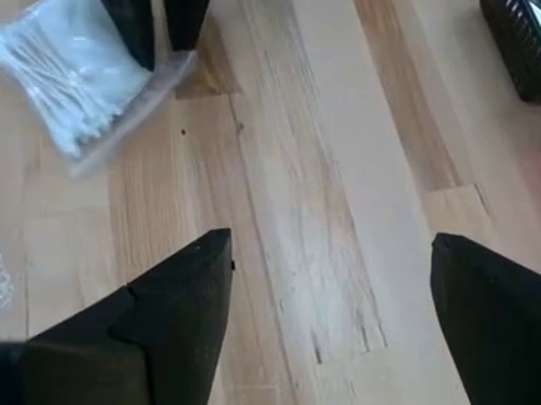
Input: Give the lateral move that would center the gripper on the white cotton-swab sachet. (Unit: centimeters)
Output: Left: 14.2cm
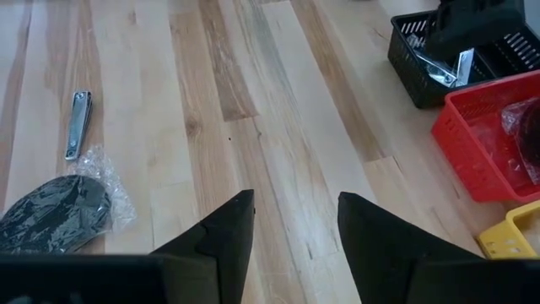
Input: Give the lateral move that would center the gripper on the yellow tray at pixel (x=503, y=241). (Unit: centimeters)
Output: Right: 18.8cm
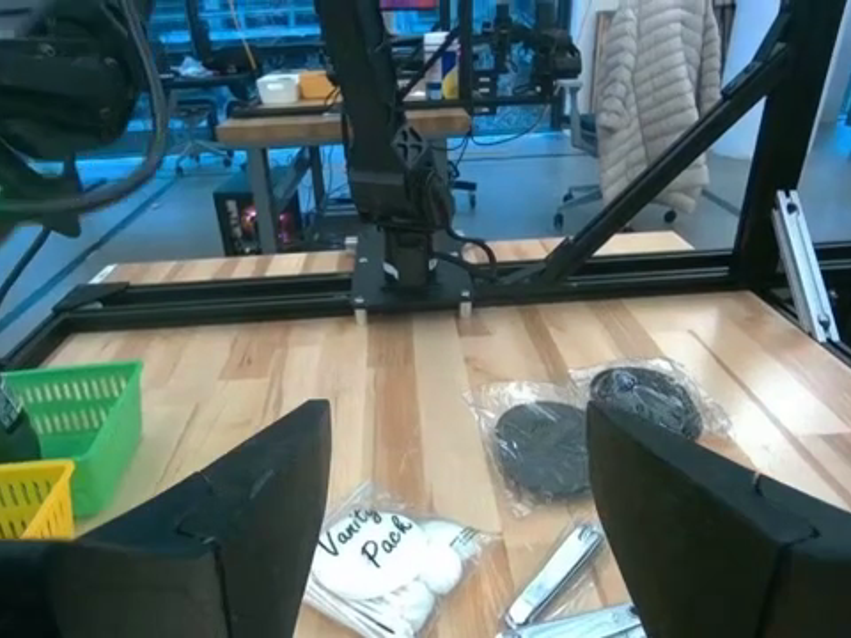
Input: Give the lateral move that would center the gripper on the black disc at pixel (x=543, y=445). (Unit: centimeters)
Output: Right: 7.9cm
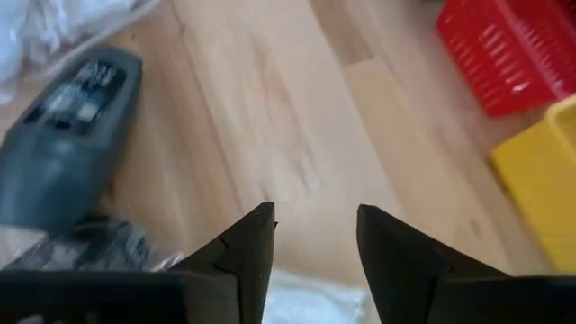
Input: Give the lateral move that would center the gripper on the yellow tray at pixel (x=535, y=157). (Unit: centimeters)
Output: Right: 13.8cm
